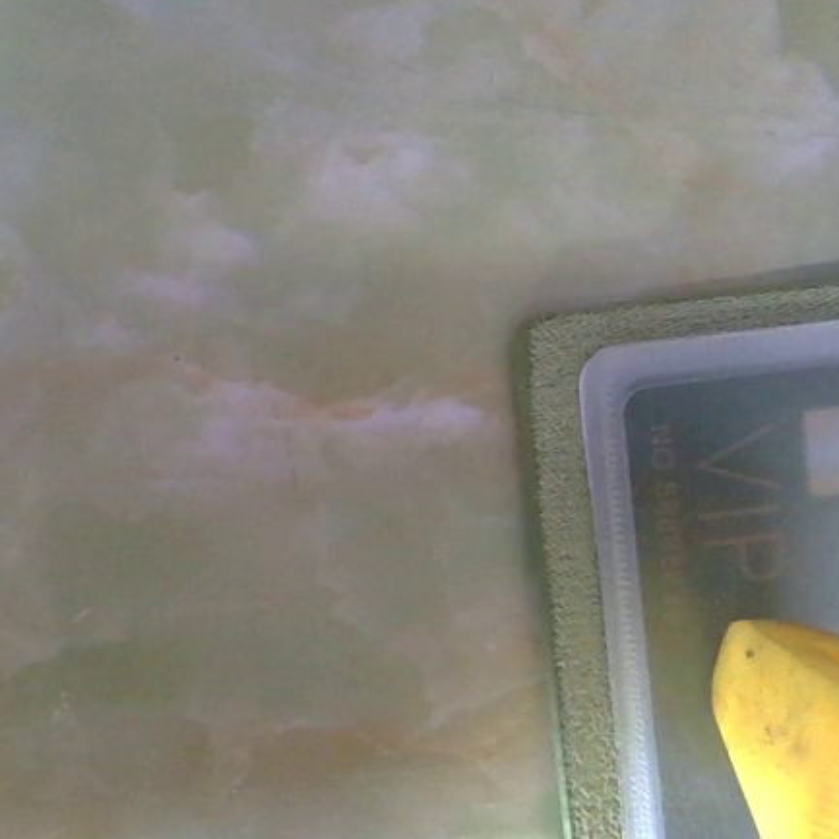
end effector advance needed to reach the dark grey VIP card = 1.0 cm
Vertical TCP aim correction toward the dark grey VIP card (wrist cam) = up
the dark grey VIP card offset from gripper (L/R) = 5.4 cm right
